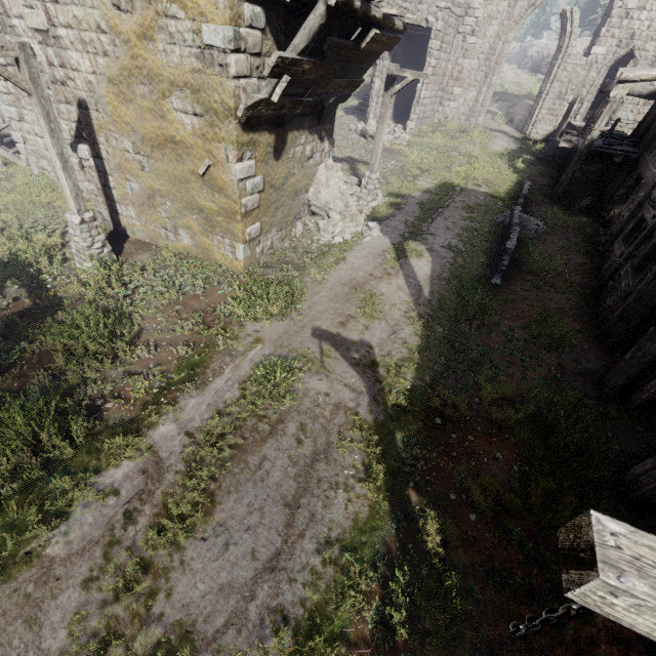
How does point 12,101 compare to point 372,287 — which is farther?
point 12,101

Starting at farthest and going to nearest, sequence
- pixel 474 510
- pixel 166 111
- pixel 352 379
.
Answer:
1. pixel 166 111
2. pixel 352 379
3. pixel 474 510

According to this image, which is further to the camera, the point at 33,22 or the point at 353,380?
the point at 33,22

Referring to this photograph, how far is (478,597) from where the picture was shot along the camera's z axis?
182 inches

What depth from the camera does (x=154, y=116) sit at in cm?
816

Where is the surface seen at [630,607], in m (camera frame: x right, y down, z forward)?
(0.79, 0.73, 0.86)

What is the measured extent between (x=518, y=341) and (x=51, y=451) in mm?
10424

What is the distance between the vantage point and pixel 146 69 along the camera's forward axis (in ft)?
24.8

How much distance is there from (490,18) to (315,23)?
78.3ft

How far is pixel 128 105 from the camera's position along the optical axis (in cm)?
828

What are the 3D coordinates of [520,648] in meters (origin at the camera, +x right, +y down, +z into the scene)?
(2.49, 4.16, 4.26)

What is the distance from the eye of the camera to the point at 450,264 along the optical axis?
1091 centimetres

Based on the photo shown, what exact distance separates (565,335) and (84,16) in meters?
14.2

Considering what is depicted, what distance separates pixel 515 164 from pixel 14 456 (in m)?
24.2

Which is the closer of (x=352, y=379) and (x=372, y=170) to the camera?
(x=352, y=379)

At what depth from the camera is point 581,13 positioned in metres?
60.2

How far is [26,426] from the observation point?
5605 millimetres

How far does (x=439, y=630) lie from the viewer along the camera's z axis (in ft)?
13.7

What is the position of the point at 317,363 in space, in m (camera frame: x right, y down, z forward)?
(-0.24, 0.80, 7.41)

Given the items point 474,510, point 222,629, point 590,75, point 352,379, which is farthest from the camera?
point 590,75

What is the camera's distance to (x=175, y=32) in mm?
6848

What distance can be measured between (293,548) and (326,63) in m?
10.0

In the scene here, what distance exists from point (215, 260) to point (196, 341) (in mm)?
3331
